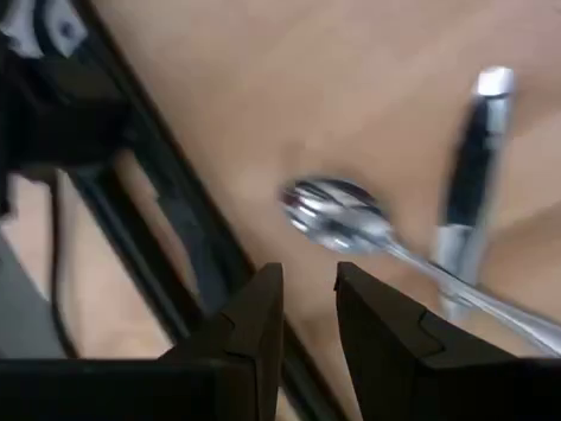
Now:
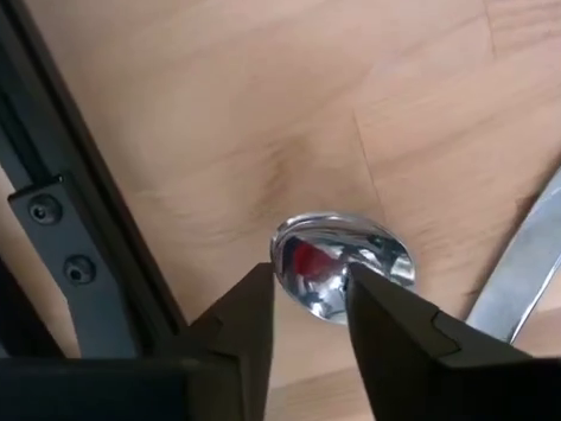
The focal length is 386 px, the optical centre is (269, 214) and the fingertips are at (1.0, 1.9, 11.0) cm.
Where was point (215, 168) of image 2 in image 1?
[253, 166]
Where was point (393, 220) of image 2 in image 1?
[364, 175]
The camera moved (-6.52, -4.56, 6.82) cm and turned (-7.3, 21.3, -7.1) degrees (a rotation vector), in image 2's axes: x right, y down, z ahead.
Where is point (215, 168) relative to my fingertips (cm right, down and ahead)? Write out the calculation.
Match in image 1: (253, 166)
Lens distortion: small
With the camera's turn undone = (253, 166) rotated by (7.3, -21.3, 7.1) degrees = (108, 96)
Disparity in x = 108 − 215 = -107 px
Pixels from centre = 108 − 269 = -161 px
Depth = (focal length × move right − pixels from centre × move ahead) / disparity = (386 × (-6.52) − (-161) × 6.82) / (-107) = (-2516.72 − (-1098.02)) / (-107) = -1418.7 / (-107) = 13.3 cm
Right of the camera = (x − centre x) × depth / focal length = (215 − 269) × 13.3 / 386 = -1.9 cm
Down from the camera = (y − centre y) × depth / focal length = (168 − 214) × 13.3 / 386 = -1.6 cm
From the fingertips = (right, down, depth) − fingertips = (-1.9, -1.6, 13.3) − (1.0, 1.9, 11.0) = (-2.9, -3.5, 2.3) cm
Would closing now pinch that exact spot? no
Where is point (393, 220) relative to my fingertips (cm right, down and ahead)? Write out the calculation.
Match in image 1: (364, 175)
Lens distortion: small
With the camera's turn undone = (364, 175) rotated by (7.3, -21.3, 7.1) degrees = (226, 129)
Disparity in x = 226 − 393 = -167 px
Pixels from centre = 226 − 269 = -43 px
Depth = (focal length × move right − pixels from centre × move ahead) / disparity = (386 × (-6.52) − (-43) × 6.82) / (-167) = (-2516.72 − (-293.26)) / (-167) = -2223.46 / (-167) = 13.3 cm
Right of the camera = (x − centre x) × depth / focal length = (393 − 269) × 13.3 / 386 = 4.3 cm
Down from the camera = (y − centre y) × depth / focal length = (220 − 214) × 13.3 / 386 = 0.2 cm
From the fingertips = (right, down, depth) − fingertips = (4.3, 0.2, 13.3) − (1.0, 1.9, 11.0) = (3.3, -1.7, 2.3) cm
Would closing now pinch that exact spot? no
